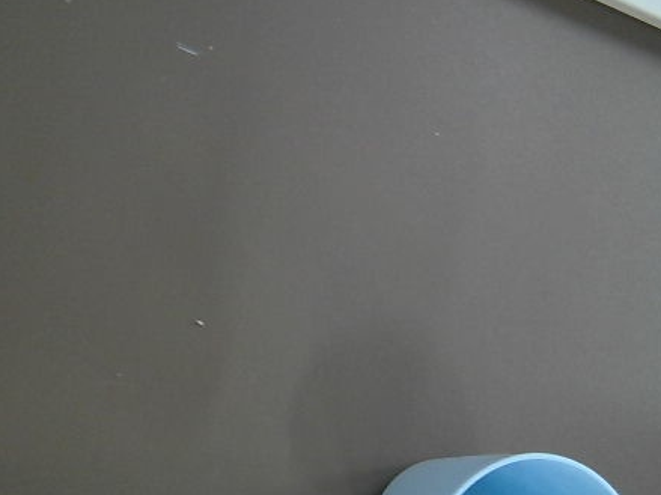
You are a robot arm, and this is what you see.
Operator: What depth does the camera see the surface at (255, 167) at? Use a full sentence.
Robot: Along the camera's viewing axis, the surface at (255, 167) is 29.8 cm out.
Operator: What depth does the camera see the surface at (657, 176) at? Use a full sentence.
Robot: Along the camera's viewing axis, the surface at (657, 176) is 34.4 cm out.
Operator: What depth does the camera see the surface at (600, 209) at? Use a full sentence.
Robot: Along the camera's viewing axis, the surface at (600, 209) is 33.3 cm out.
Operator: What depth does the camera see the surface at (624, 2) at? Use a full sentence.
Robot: Along the camera's viewing axis, the surface at (624, 2) is 34.9 cm out.
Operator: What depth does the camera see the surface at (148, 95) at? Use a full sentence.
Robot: Along the camera's viewing axis, the surface at (148, 95) is 29.4 cm out.
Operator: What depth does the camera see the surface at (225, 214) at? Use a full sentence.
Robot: Along the camera's viewing axis, the surface at (225, 214) is 29.2 cm out.
